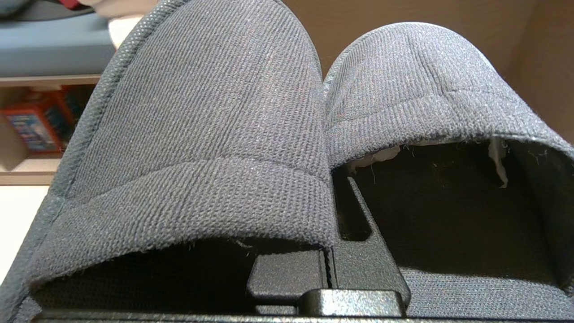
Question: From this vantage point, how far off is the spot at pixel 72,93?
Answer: 1.168 metres from the camera.

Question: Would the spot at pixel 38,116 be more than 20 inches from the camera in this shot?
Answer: Yes

